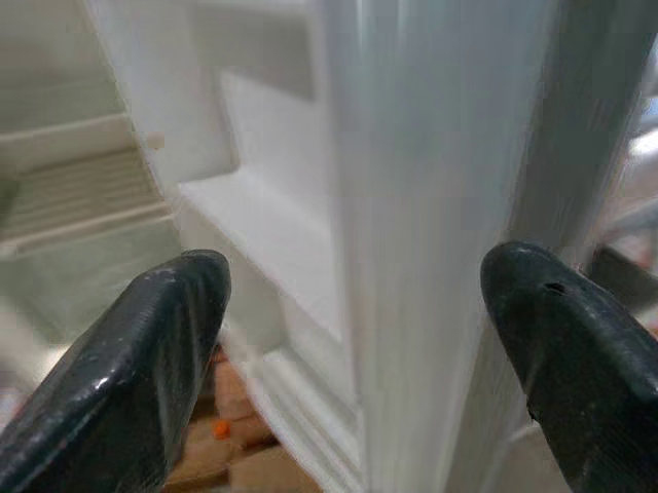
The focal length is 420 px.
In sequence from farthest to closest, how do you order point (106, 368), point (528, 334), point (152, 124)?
1. point (152, 124)
2. point (528, 334)
3. point (106, 368)

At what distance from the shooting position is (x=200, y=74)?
0.44m

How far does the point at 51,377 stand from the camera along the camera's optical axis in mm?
59

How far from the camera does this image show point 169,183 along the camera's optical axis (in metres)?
0.47

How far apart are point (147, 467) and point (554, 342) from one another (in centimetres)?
7.0

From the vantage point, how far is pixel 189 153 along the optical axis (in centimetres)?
46.6

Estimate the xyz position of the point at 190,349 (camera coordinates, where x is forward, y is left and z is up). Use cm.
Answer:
(7.7, 2.7, -1.9)

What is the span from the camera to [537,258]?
89 millimetres

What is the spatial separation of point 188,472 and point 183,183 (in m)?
0.61

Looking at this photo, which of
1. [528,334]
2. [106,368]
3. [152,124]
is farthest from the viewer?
[152,124]

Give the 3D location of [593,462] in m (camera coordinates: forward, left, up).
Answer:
(0.066, -0.041, -0.034)

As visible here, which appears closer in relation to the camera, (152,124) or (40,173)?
(152,124)

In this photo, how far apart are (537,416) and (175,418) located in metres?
0.07

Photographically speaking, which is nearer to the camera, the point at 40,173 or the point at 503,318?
the point at 503,318

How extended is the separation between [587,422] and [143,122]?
47.2 cm

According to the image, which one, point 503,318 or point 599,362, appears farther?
point 503,318

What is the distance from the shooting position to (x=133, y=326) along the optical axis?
65mm

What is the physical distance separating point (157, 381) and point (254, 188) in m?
0.41

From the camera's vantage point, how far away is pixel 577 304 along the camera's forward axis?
0.228 ft

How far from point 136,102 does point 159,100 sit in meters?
0.02

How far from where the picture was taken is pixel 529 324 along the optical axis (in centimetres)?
8.0

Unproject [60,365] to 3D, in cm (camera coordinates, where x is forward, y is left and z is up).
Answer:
(6.1, 4.0, -1.7)

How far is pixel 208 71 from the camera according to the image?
437 mm
